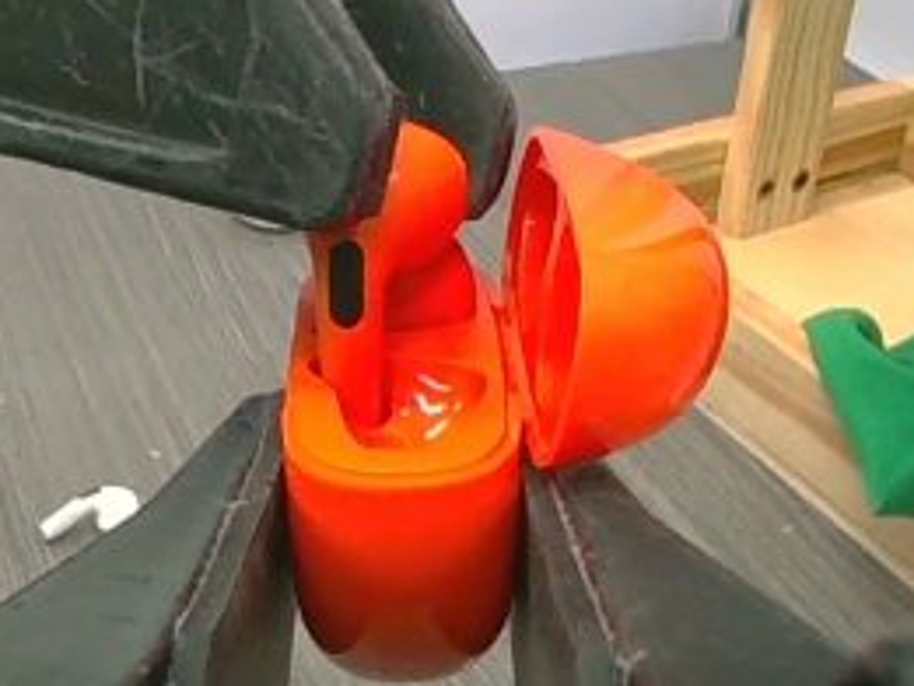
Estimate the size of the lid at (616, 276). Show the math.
Real size ≈ 2.6 cm
Edges: (616, 155), (616, 449)
Size in the image = 449 - 155 = 294 px
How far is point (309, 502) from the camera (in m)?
0.11
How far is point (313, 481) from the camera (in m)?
0.11
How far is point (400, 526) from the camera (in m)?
0.11
